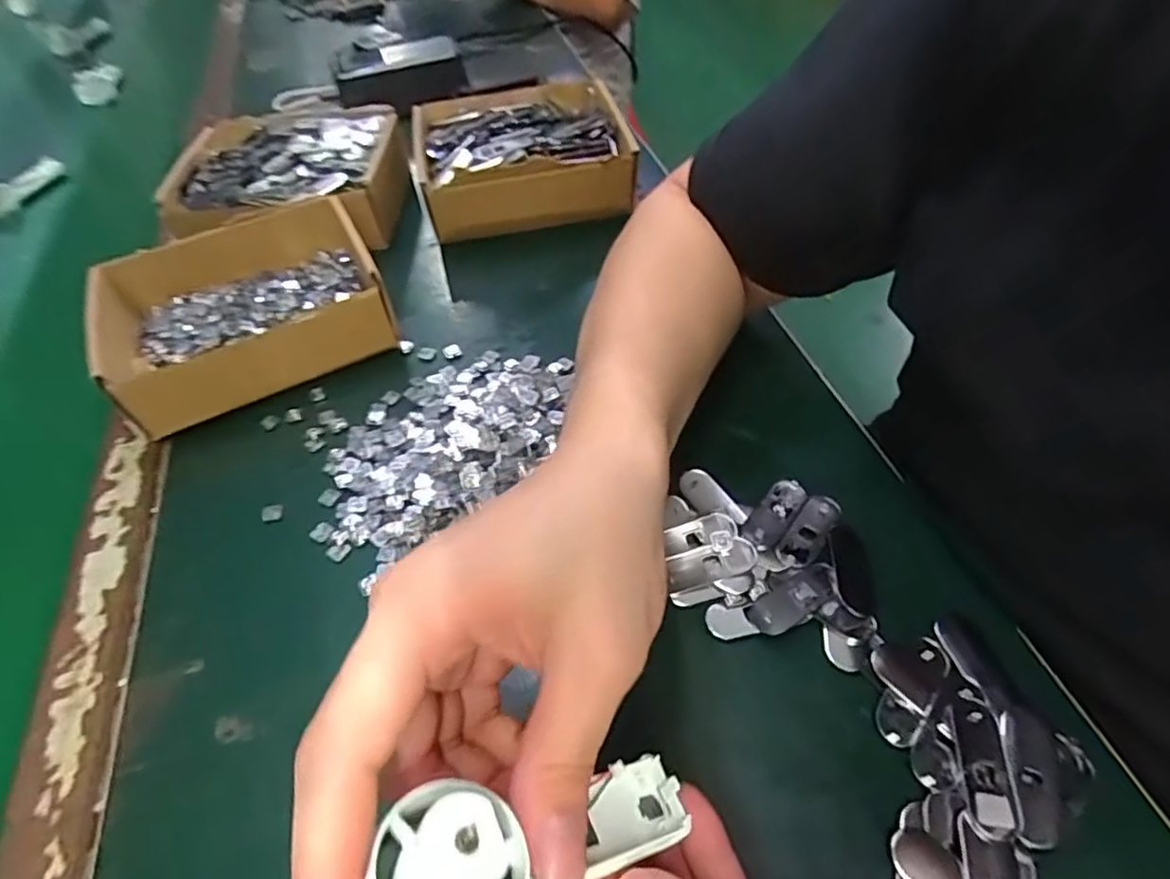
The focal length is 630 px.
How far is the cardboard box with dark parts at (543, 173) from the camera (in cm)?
53.8
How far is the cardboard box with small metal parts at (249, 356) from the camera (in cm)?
42.8
